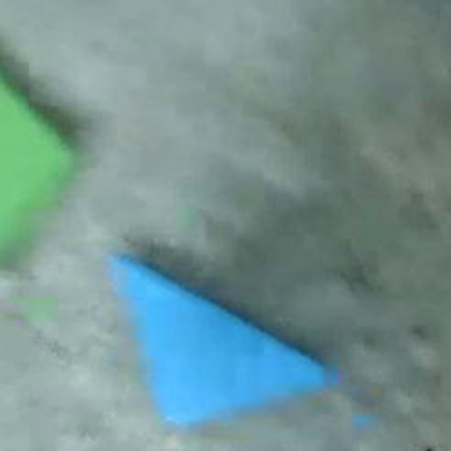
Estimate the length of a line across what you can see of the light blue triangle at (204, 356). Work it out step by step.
Actual size ≈ 2.4 cm
Endpoints: (170, 422), (230, 308)
Apparent size = √((230 − 170)² + (422 − 308)²) = 129 px
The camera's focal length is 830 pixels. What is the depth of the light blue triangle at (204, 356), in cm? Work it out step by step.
Depth = focal length × actual size ÷ apparent size = 830 × 2.4 ÷ 129 = 15.4 cm
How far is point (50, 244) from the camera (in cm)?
15.9
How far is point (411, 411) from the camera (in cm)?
16.1
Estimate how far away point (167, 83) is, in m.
0.15
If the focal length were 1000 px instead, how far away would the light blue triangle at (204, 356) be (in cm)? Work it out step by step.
Depth = focal length × actual size ÷ apparent size = 1000 × 2.4 ÷ 129 = 18.6 cm
